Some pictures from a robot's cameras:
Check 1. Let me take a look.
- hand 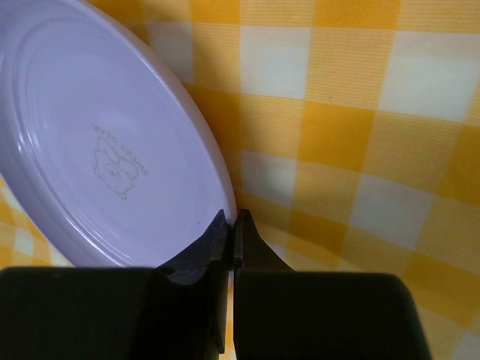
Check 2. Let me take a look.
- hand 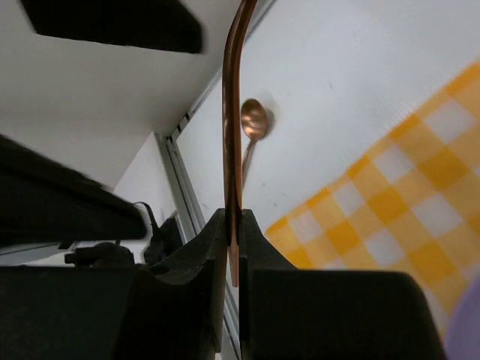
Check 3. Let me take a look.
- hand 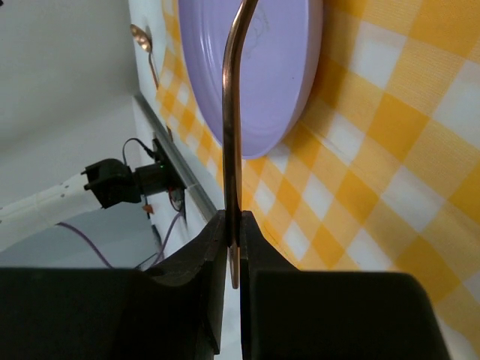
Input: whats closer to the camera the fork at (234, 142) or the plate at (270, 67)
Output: the fork
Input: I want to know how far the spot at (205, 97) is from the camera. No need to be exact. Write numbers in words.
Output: thirty-one centimetres
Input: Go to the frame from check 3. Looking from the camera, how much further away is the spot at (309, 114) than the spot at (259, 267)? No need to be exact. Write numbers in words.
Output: twelve centimetres
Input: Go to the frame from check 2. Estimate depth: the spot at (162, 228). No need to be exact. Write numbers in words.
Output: forty-eight centimetres
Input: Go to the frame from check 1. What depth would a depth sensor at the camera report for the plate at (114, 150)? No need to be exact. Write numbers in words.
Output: seventeen centimetres
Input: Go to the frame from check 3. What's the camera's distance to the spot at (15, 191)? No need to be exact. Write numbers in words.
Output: seventy-eight centimetres
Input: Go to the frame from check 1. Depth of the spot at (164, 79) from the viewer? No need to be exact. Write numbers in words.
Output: twelve centimetres
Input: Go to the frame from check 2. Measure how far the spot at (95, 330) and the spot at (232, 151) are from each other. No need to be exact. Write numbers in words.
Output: ten centimetres
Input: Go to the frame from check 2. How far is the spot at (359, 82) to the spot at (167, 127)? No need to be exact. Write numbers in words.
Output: thirty-nine centimetres
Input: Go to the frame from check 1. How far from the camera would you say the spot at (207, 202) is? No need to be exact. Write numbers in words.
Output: fifteen centimetres
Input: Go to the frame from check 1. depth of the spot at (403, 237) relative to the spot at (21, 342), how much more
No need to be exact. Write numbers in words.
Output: nine centimetres
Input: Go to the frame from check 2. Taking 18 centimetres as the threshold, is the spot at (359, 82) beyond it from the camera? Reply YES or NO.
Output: YES
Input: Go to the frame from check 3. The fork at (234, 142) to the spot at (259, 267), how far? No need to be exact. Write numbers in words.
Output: six centimetres
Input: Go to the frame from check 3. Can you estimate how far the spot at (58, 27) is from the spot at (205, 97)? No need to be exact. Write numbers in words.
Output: fifty-two centimetres
